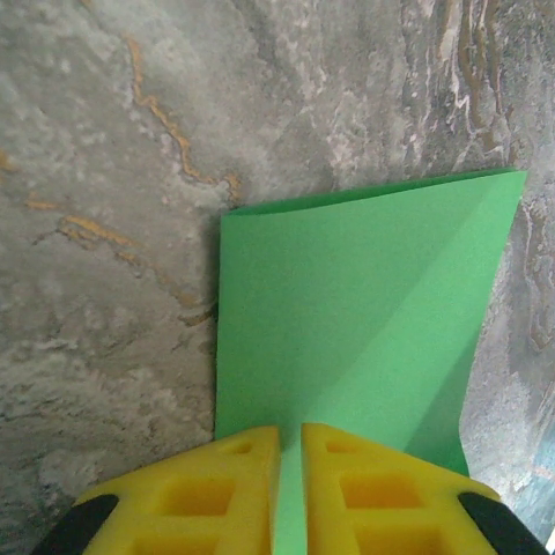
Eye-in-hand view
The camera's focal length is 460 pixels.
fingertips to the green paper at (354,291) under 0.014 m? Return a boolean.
false
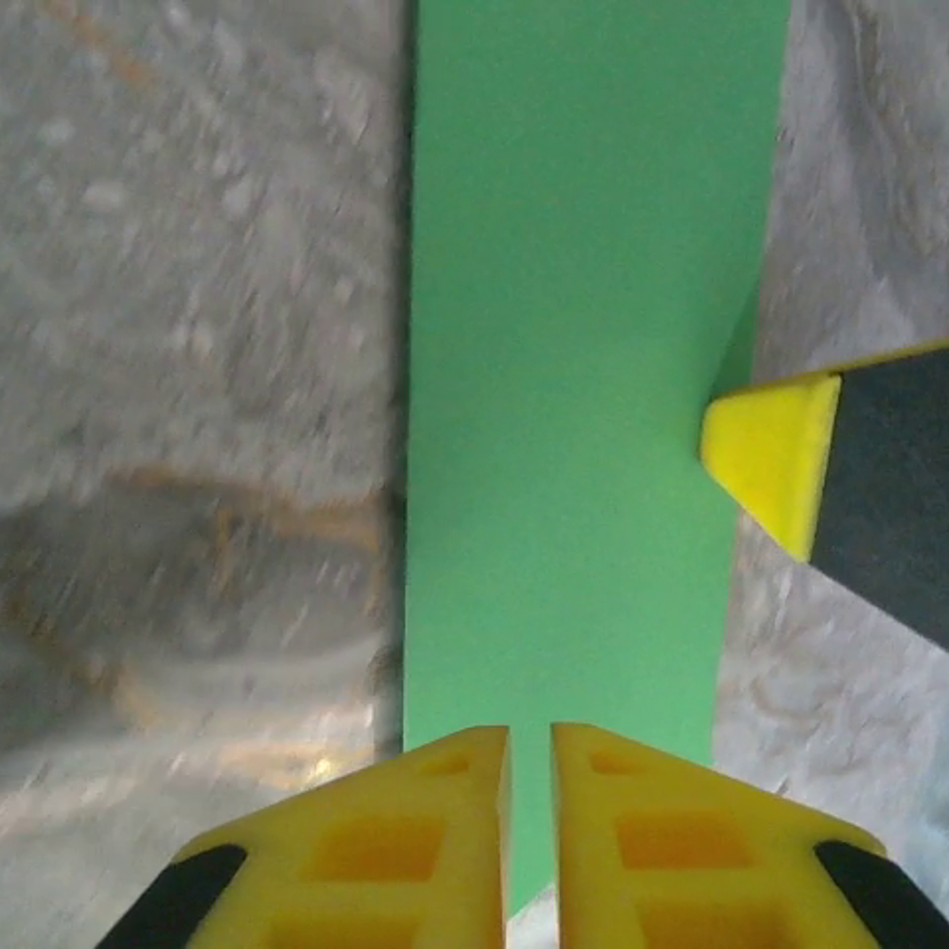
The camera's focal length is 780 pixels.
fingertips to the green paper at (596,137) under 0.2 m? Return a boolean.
true
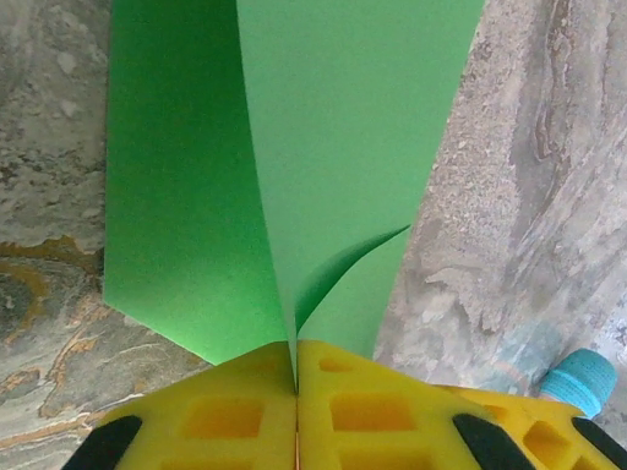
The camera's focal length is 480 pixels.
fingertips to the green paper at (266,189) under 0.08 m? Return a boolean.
true
